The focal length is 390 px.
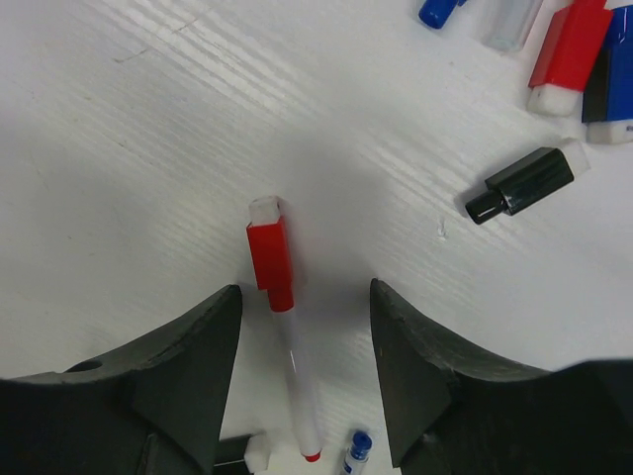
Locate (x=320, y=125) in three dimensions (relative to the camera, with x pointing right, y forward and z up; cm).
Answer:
(0.1, 13.3, 3.9)

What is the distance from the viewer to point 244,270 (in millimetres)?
149

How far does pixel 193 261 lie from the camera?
14.8cm

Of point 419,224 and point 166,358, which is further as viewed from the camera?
point 419,224

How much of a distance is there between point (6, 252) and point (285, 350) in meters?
0.116

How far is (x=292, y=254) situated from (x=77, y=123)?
0.292 ft

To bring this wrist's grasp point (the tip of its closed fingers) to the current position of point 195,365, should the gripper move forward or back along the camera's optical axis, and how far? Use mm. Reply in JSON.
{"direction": "back", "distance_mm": 58}

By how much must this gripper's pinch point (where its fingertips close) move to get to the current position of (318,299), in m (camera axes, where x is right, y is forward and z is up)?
(0.005, 0.001, -0.004)

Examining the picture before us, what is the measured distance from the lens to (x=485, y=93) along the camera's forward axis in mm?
128

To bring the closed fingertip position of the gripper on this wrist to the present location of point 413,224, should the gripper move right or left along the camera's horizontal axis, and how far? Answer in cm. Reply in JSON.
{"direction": "right", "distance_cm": 4.0}

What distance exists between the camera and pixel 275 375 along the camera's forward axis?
160 millimetres

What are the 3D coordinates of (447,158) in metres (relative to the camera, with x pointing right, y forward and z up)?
(0.045, 0.134, 0.028)

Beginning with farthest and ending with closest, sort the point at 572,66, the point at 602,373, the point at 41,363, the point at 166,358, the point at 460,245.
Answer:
the point at 41,363 → the point at 460,245 → the point at 572,66 → the point at 166,358 → the point at 602,373

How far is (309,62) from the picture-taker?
0.420 ft

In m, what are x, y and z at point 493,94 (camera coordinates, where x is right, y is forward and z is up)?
(0.058, 0.128, 0.048)

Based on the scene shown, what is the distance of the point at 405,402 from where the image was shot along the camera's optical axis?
87 mm

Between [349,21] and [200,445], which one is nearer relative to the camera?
[200,445]

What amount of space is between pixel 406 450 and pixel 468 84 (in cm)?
11.1

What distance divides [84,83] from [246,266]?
8.5 cm

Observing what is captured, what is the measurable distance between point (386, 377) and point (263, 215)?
65 millimetres

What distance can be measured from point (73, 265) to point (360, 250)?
111 mm

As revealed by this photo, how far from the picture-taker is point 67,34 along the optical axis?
0.129m

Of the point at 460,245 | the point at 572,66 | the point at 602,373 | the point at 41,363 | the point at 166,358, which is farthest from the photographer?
the point at 41,363

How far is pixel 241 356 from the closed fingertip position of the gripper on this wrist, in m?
0.039

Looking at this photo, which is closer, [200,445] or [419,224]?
[200,445]

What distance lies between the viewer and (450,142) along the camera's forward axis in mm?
133

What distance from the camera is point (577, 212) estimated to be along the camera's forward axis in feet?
0.451
